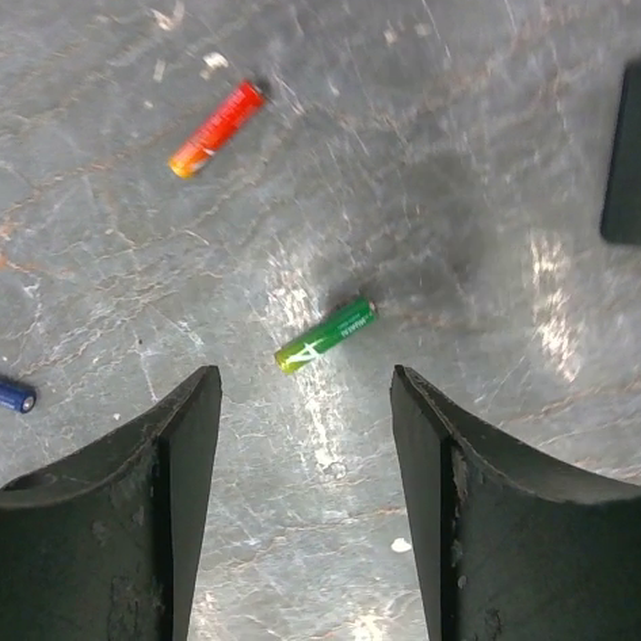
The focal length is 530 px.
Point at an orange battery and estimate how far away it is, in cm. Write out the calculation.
Location: (247, 99)
Edge pixels: (175, 173), (257, 88)
Apparent span = √((257 − 175)² + (173 − 88)²) = 118 px
Real span ≈ 4.3 cm
Depth = focal length × real span / apparent span = 530 × 4.3 / 118 = 19.3 cm
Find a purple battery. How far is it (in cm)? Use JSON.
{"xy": [18, 397], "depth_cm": 24.1}
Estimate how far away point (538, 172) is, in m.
0.176
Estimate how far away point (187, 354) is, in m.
0.224
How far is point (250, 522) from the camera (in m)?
0.234
